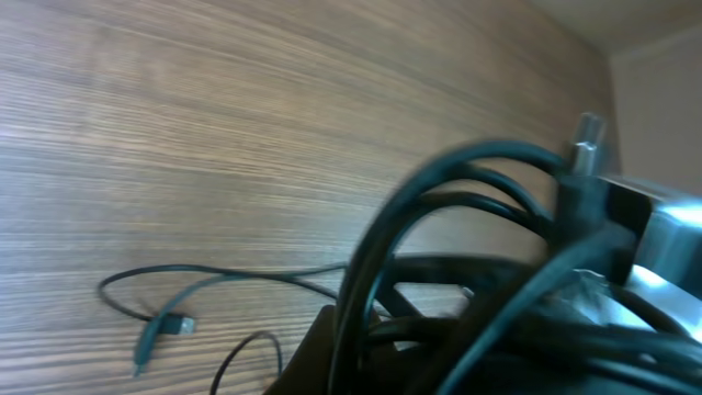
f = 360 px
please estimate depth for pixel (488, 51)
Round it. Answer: about 0.54m
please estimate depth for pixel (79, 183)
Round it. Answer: about 0.25m
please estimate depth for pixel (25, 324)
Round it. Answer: about 0.22m
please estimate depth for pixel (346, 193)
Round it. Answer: about 0.37m
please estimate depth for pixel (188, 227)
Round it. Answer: about 0.28m
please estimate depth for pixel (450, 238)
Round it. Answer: about 0.45m
